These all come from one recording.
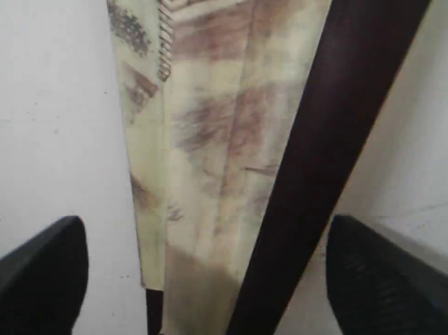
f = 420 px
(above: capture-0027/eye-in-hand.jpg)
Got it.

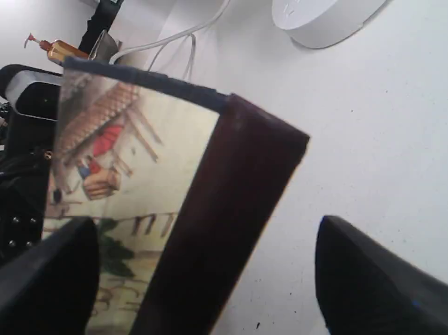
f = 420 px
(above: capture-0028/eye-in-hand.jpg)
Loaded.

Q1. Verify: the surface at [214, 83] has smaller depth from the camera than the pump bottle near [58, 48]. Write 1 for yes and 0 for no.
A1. 1

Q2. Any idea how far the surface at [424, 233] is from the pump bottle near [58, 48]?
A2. Around 159.5 cm.

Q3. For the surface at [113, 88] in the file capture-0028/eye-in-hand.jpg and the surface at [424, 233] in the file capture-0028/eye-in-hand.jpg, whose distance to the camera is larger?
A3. The surface at [424, 233] in the file capture-0028/eye-in-hand.jpg is more distant.

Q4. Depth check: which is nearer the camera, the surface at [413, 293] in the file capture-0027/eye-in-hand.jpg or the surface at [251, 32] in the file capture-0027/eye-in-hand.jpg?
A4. That would be the surface at [413, 293] in the file capture-0027/eye-in-hand.jpg.

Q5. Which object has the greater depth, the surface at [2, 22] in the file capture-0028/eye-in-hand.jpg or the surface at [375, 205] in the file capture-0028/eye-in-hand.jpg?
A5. Looks like the surface at [2, 22] in the file capture-0028/eye-in-hand.jpg.

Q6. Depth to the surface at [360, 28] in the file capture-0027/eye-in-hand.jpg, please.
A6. The camera is 11.5 cm from the surface at [360, 28] in the file capture-0027/eye-in-hand.jpg.

